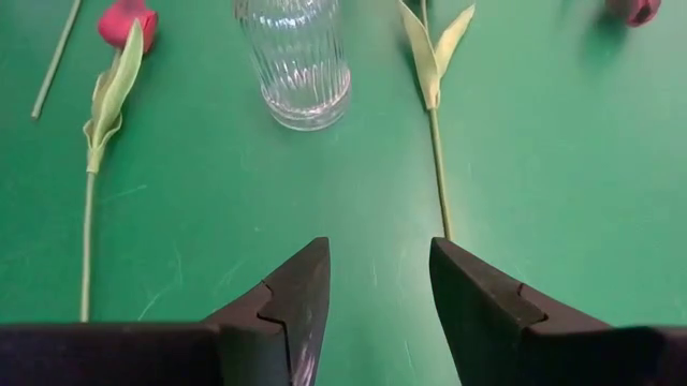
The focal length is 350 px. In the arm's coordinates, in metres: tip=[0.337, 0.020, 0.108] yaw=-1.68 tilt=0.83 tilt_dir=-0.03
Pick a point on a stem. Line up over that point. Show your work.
Stem: pixel (433, 112)
Going straight down, the gripper lands at: (381, 307)
Gap right in the image ≈ 0.043 m
Gap up in the image ≈ 0.134 m
Image right, in the arm's axes = (cos(yaw), sin(yaw)) = (cos(-1.68), sin(-1.68)) = (-0.109, -0.994)
Image up, in the arm's axes = (-sin(yaw), cos(yaw)) = (0.994, -0.109)
Move = gap right × image right + gap up × image up = 0.043 × (-0.109, -0.994) + 0.134 × (0.994, -0.109) = (0.129, -0.057) m
Target = tip + move = (0.337, 0.020) + (0.129, -0.057) = (0.466, -0.037) m
Length of the move = √(0.129² + (-0.057)²) = 0.141 m
Already lined up (within 0.02 m)? 0.141 ≥ 0.02, so no
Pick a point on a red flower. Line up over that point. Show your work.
Red flower: pixel (115, 17)
Going straight down, the gripper lands at: (381, 307)
Gap right in the image ≈ -0.198 m
Gap up in the image ≈ 0.210 m
Image right, in the arm's axes = (cos(yaw), sin(yaw)) = (cos(-1.68), sin(-1.68)) = (-0.109, -0.994)
Image up, in the arm's axes = (-sin(yaw), cos(yaw)) = (0.994, -0.109)
Move = gap right × image right + gap up × image up = -0.198 × (-0.109, -0.994) + 0.210 × (0.994, -0.109) = (0.230, 0.174) m
Target = tip + move = (0.337, 0.020) + (0.230, 0.174) = (0.567, 0.194) m
Length of the move = √(0.230² + 0.174²) = 0.288 m
Already lined up (within 0.02 m)? 0.288 ≥ 0.02, so no
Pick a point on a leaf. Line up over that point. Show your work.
Leaf: pixel (454, 32)
Going straight down, the gripper lands at: (381, 307)
Gap right in the image ≈ 0.065 m
Gap up in the image ≈ 0.204 m
Image right, in the arm's axes = (cos(yaw), sin(yaw)) = (cos(-1.68), sin(-1.68)) = (-0.109, -0.994)
Image up, in the arm's axes = (-sin(yaw), cos(yaw)) = (0.994, -0.109)
Move = gap right × image right + gap up × image up = 0.065 × (-0.109, -0.994) + 0.204 × (0.994, -0.109) = (0.196, -0.087) m
Target = tip + move = (0.337, 0.020) + (0.196, -0.087) = (0.533, -0.067) m
Length of the move = √(0.196² + (-0.087)²) = 0.214 m
Already lined up (within 0.02 m)? 0.214 ≥ 0.02, so no
